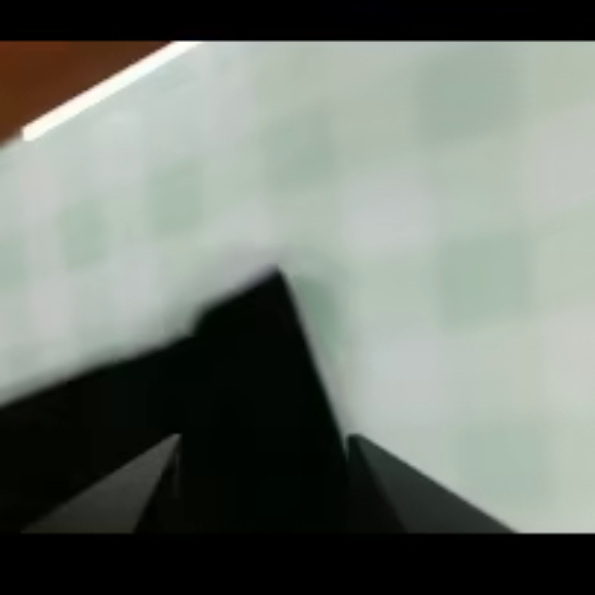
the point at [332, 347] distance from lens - 12 inches
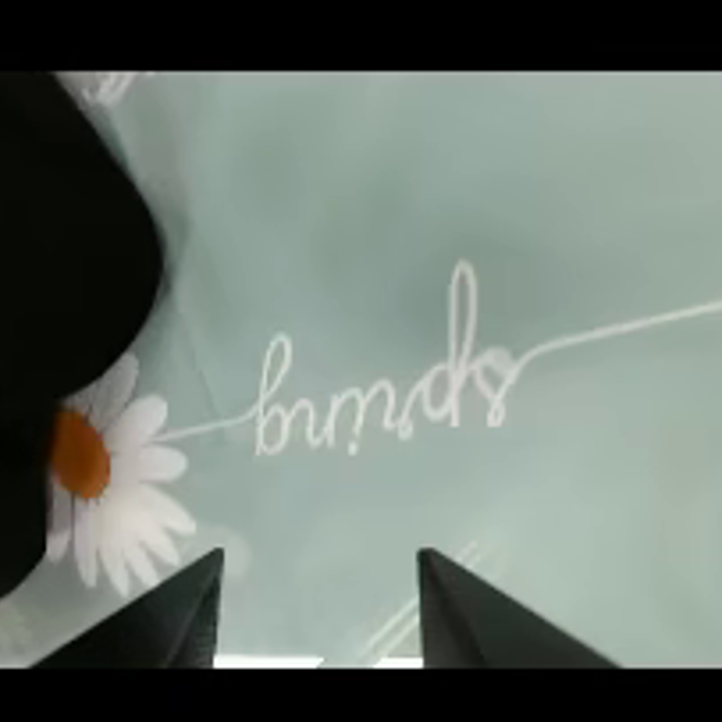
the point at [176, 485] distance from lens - 12 inches
